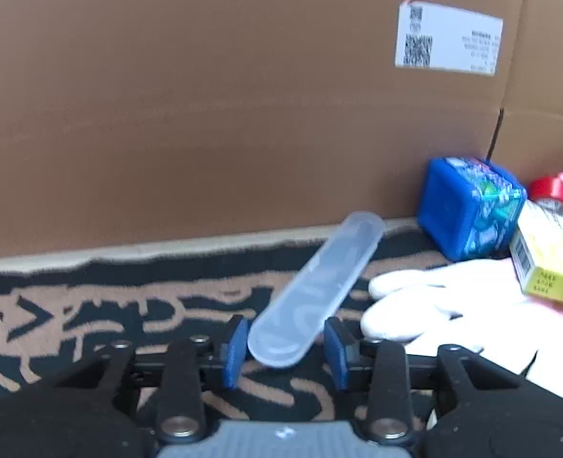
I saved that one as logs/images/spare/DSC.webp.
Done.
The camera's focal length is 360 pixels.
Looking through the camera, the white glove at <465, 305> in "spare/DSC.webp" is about 17.8 centimetres away.
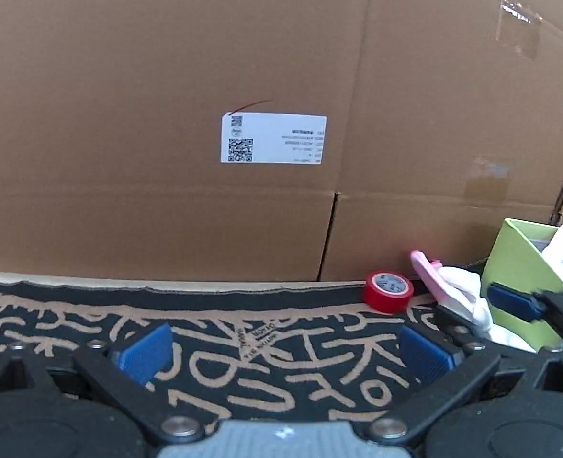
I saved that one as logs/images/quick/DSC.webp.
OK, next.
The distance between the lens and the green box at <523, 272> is 26.8 centimetres.
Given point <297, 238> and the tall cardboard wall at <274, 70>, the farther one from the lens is point <297, 238>.
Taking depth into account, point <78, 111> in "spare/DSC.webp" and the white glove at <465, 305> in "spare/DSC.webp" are 23.8 centimetres apart.
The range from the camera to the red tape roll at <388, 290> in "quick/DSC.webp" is 32.3 centimetres.
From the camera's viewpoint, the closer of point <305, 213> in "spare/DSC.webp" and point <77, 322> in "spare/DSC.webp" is point <77, 322> in "spare/DSC.webp".
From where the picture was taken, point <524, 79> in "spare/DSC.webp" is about 20.2 centimetres away.
